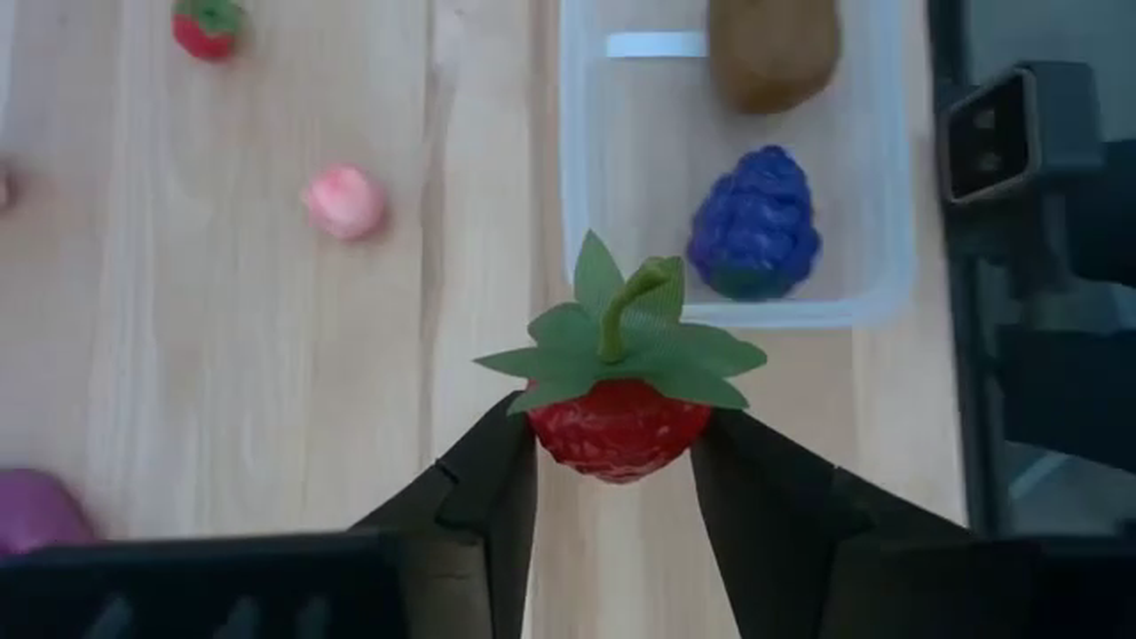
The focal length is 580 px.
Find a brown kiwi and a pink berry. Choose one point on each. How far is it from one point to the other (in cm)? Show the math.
Brown kiwi: at (774, 36), depth ≈ 21.7 cm
Pink berry: at (345, 197), depth ≈ 23.1 cm
Gap in the image plane ≈ 17.9 cm
Depth gap = 23.1 - 21.7 = 1.4 cm
Distance = √(gap in the image plane² + depth gap²) = √(17.9² + 1.4²) = 18.0 cm
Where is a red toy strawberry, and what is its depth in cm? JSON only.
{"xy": [199, 36], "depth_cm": 24.5}
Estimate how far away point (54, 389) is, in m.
0.24
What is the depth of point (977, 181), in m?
0.23
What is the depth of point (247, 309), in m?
0.25
